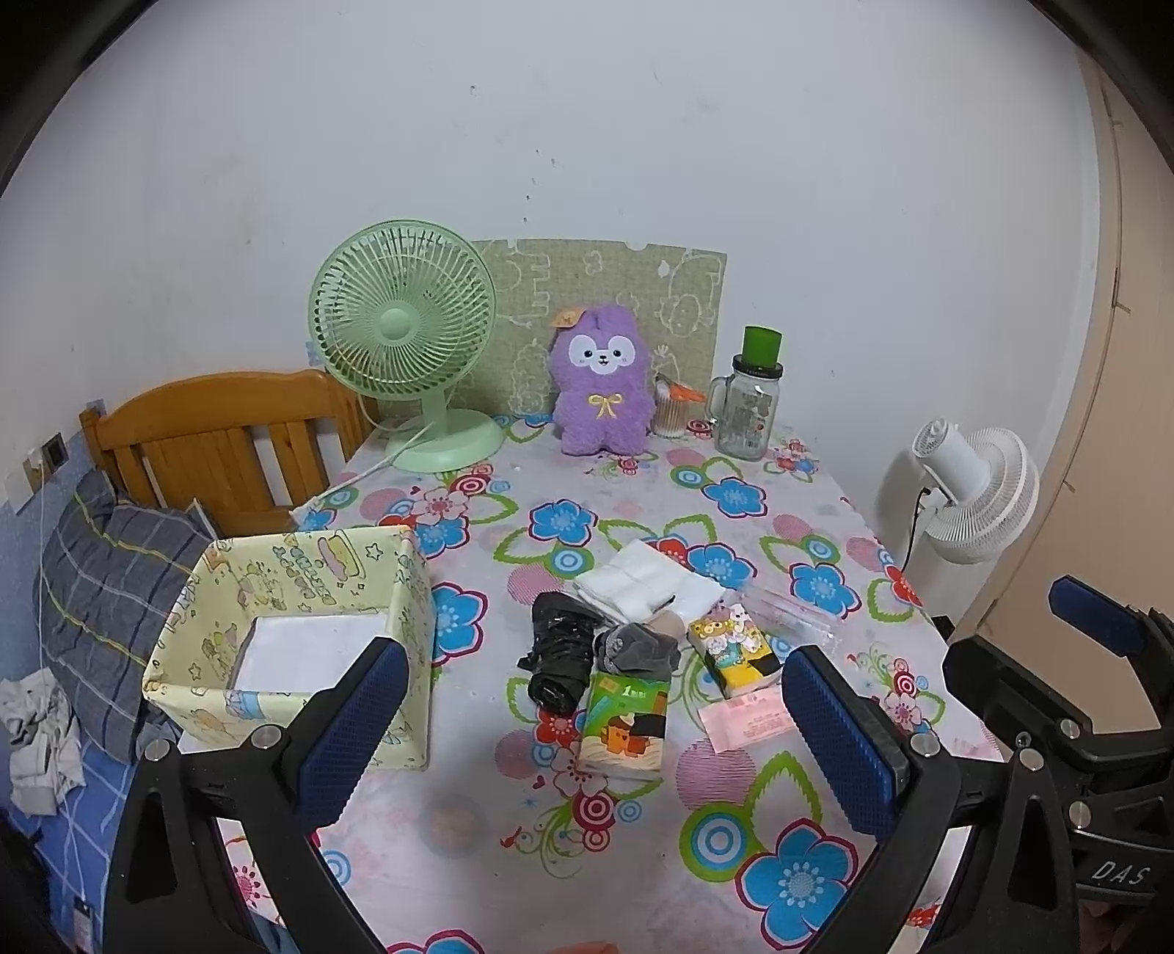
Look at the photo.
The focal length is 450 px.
[request] width check, the purple plush toy vs 300 mm: is it wider
a: Yes
b: No
[reply] b
[request] How far back from the lens is the green fan?
a: 396 mm
b: 225 mm
c: 698 mm
[reply] a
[request] What's the straight distance from the purple plush toy at (x=601, y=359) over to the pale yellow fabric box at (x=365, y=568)?
a: 248 mm
b: 408 mm
[reply] b
[request] The purple plush toy and the pale yellow fabric box: which is further from the camera?
a: the pale yellow fabric box
b: the purple plush toy
[reply] b
